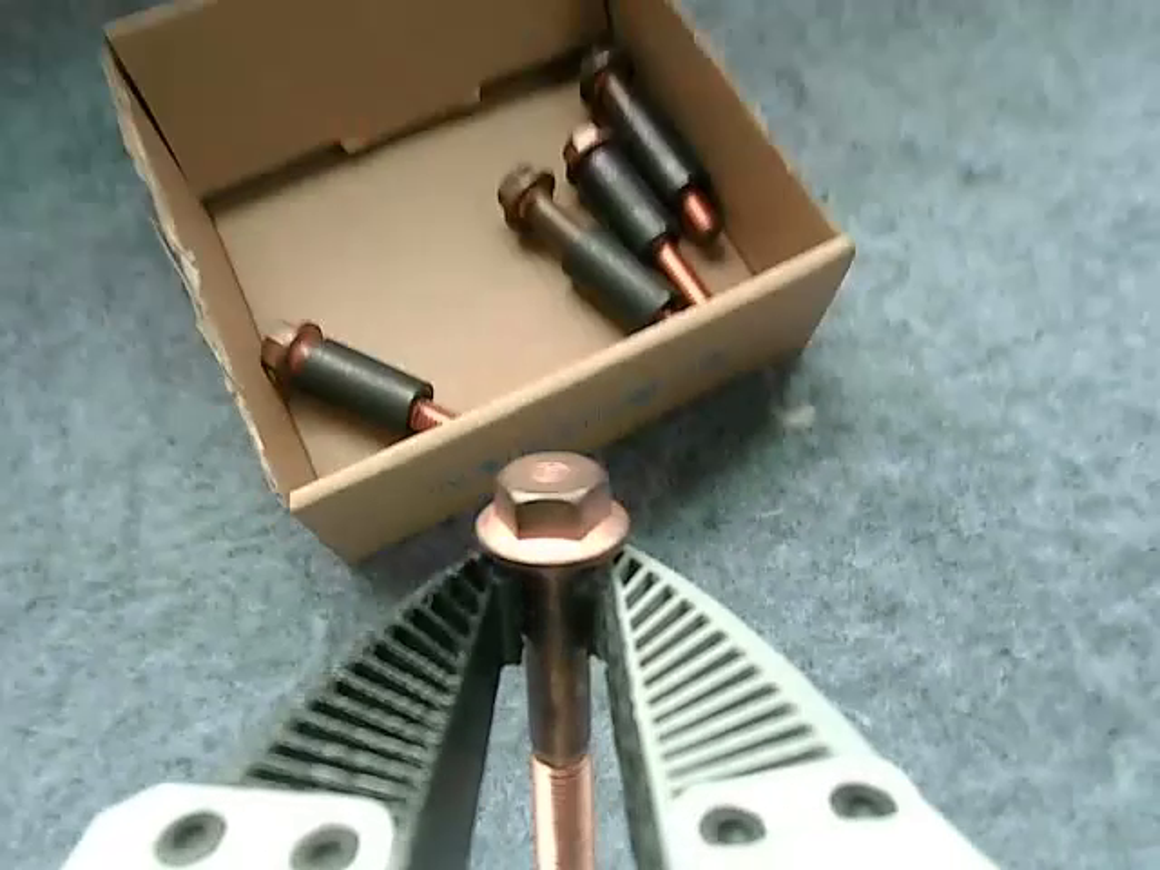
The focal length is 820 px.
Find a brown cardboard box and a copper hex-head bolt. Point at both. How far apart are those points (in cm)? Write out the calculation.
Brown cardboard box: pixel (319, 145), depth ~ 26.6 cm
Copper hex-head bolt: pixel (662, 154), depth ~ 25.6 cm
Difference in the image plane ~ 11.0 cm
Depth difference = 26.6 - 25.6 = 1.0 cm
Straight-line distance = sqrt(difference in the image plane**2 + depth difference**2) = sqrt(11.0**2 + 1.0**2) = 11.0 cm
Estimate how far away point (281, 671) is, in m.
0.215
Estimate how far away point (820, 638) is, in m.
0.218
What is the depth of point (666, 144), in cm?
25.8
